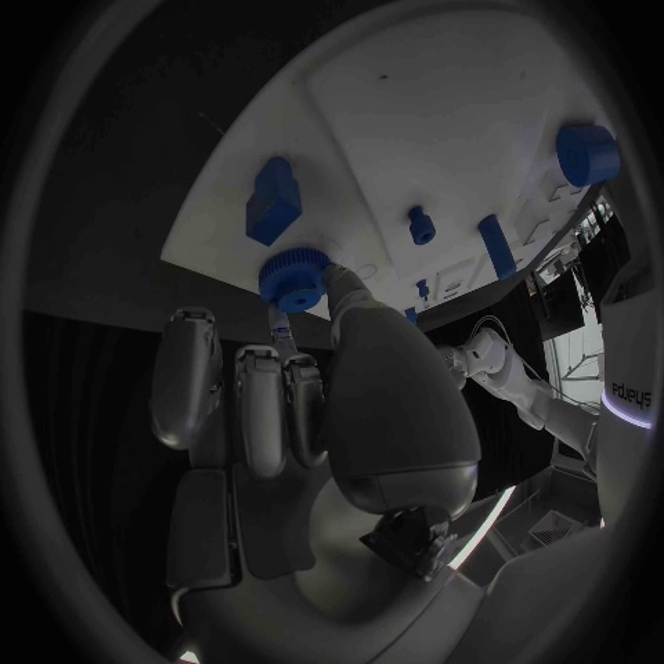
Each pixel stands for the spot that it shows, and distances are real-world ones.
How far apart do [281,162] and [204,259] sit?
3.02 inches

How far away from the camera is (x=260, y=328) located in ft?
0.829

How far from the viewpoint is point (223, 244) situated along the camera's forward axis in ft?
0.325

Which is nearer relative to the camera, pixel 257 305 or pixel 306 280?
pixel 306 280

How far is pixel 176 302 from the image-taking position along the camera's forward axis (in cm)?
14.3

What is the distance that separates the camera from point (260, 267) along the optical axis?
0.434 ft

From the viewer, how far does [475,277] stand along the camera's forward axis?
22.2 centimetres

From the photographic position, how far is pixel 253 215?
0.216 feet

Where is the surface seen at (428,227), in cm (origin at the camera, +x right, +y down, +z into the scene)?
(5.3, -4.4, 8.3)

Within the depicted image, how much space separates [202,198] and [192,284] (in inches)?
3.23

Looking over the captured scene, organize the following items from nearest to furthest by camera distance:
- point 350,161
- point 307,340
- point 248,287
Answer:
1. point 350,161
2. point 248,287
3. point 307,340

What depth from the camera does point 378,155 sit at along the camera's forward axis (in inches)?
2.32

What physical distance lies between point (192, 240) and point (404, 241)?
0.134 metres

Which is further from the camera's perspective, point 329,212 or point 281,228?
point 329,212

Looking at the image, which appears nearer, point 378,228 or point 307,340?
point 378,228

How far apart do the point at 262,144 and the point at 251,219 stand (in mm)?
26

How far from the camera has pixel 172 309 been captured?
0.491 ft

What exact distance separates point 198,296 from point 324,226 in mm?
126

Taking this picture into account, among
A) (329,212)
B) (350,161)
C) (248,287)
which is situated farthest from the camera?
(248,287)

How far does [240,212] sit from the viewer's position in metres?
0.084

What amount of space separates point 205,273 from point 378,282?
16.7 centimetres

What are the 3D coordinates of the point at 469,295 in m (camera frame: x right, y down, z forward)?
(0.325, -0.066, 0.345)

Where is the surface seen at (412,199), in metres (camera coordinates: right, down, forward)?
(0.045, -0.055, 0.082)
